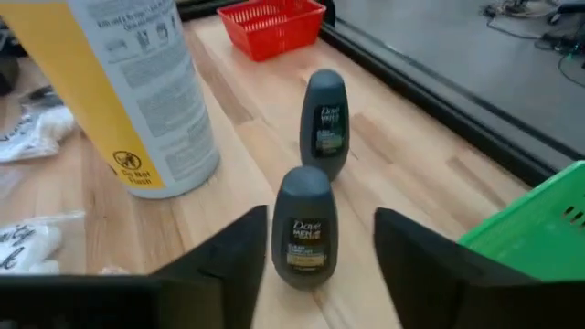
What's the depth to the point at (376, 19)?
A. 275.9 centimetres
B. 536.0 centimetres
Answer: A.
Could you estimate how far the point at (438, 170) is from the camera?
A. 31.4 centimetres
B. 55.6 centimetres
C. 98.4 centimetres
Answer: A.
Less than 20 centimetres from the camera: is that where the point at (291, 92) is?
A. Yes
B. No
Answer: B.
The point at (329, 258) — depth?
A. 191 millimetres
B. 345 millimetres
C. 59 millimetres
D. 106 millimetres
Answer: A.
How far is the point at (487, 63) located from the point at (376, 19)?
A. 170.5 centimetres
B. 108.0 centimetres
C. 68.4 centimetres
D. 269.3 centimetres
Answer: B.
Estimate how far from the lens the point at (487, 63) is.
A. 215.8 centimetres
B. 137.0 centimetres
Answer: A.
